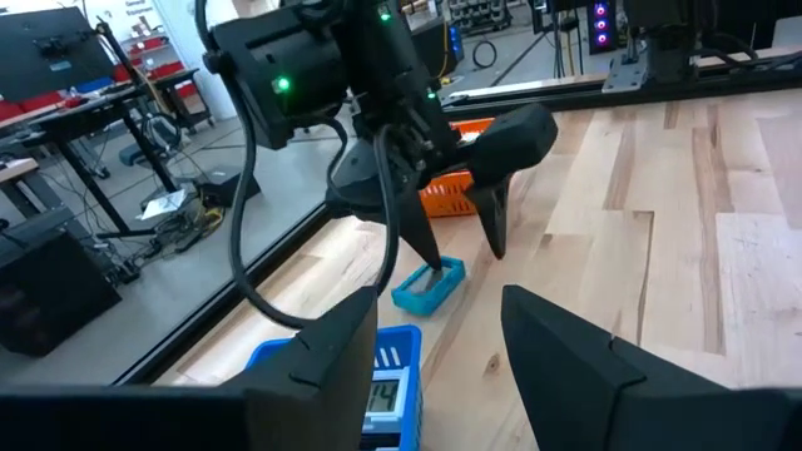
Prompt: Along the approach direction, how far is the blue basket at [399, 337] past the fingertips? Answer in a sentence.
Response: Projected onto the approach axis, the distance from the fingertips to the blue basket at [399, 337] comes to 11.2 centimetres.

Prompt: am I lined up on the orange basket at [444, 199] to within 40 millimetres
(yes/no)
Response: No.

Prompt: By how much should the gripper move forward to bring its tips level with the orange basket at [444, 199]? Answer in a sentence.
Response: Counting only the direction the gripper points, the orange basket at [444, 199] is ahead of the jaw tips by 32.6 centimetres.

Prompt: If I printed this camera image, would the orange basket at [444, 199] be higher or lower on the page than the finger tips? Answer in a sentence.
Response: In the camera image, the orange basket at [444, 199] appears higher than the finger tips.

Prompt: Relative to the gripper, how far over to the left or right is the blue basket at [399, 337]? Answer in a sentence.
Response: I need to move sideways to line up with the blue basket at [399, 337], and the move is 1.4 centimetres left.

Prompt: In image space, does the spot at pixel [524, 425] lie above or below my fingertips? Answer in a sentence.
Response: In the photo, the spot at pixel [524, 425] is below the fingertips.

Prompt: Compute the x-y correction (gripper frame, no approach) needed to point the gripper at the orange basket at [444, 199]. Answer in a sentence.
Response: To line the gripper up with the orange basket at [444, 199] in its own frame, it should move 3.1 centimetres right and 6.4 centimetres down.

